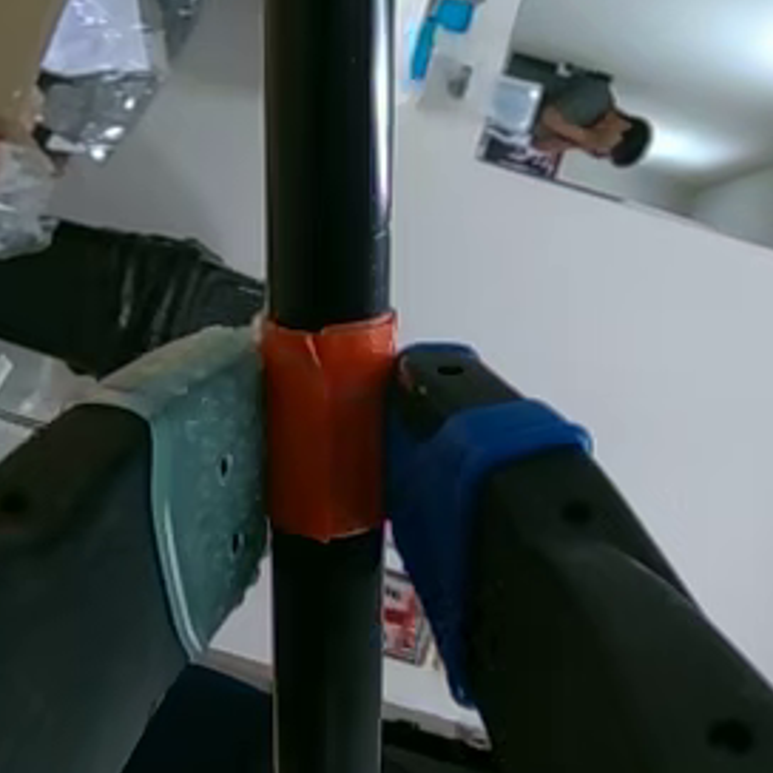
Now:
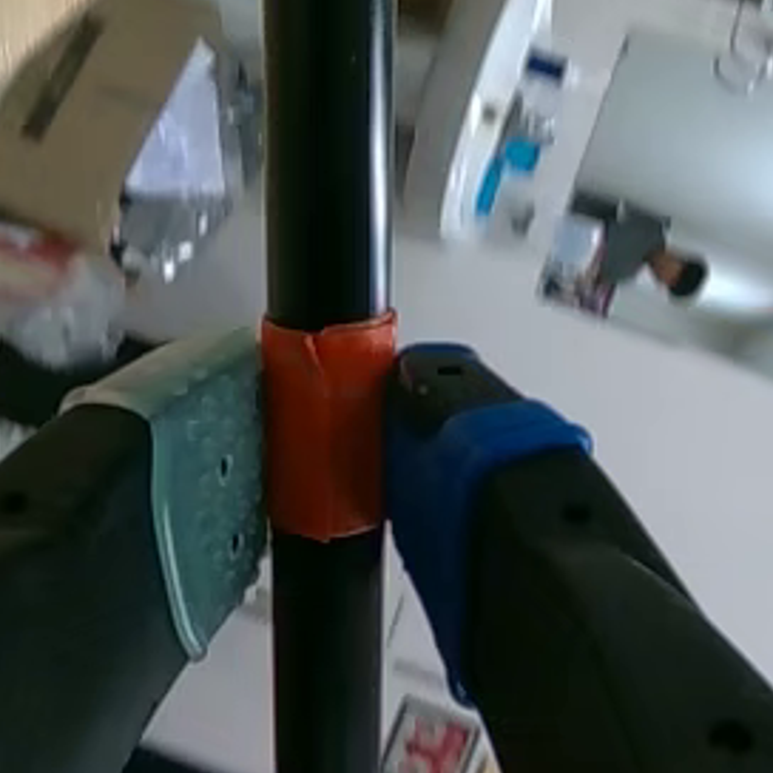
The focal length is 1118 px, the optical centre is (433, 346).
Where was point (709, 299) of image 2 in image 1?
[654, 158]
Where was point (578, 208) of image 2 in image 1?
[515, 68]
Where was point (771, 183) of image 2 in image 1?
[710, 32]
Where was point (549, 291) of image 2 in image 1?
[490, 155]
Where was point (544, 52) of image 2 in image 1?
out of view
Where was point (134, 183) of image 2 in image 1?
[53, 64]
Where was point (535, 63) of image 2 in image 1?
out of view
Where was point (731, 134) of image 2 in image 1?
out of view
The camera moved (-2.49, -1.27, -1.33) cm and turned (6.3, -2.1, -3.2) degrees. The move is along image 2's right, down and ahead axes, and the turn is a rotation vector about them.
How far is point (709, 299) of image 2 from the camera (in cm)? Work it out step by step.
Match in image 1: (654, 158)
Lens distortion: small
Corrected for the turn = (654, 158) rotated by (-6.3, 2.1, 3.2) degrees = (701, 295)
Parallax in x = 701 − 709 = -8 px, too small to triangulate
Estimated depth ≈ 227.6 cm
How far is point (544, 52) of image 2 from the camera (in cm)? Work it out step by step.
Match in image 1: out of view, so can't triangulate
Estimated depth ≈ 226.4 cm
